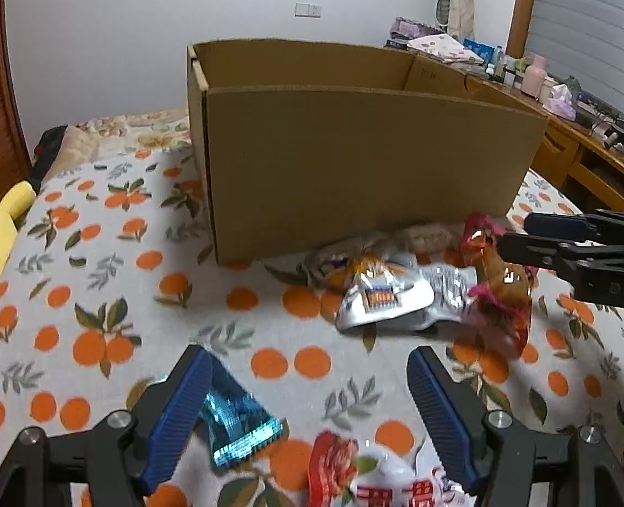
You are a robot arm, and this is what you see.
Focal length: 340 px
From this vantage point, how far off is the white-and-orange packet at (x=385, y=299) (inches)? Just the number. 7.9
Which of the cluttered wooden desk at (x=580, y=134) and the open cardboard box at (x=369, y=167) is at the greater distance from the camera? cluttered wooden desk
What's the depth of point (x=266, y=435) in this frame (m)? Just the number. 0.141
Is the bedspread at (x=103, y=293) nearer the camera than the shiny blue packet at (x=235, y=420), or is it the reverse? shiny blue packet
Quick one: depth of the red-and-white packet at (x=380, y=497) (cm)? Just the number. 11.7
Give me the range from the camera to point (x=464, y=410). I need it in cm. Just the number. 7.6
